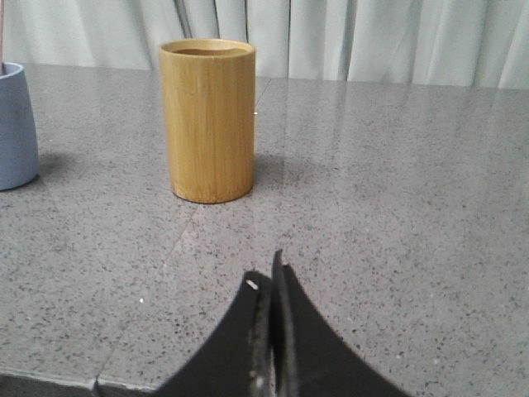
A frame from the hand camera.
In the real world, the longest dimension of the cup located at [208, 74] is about 5.9 inches.
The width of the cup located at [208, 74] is 3.0 inches.
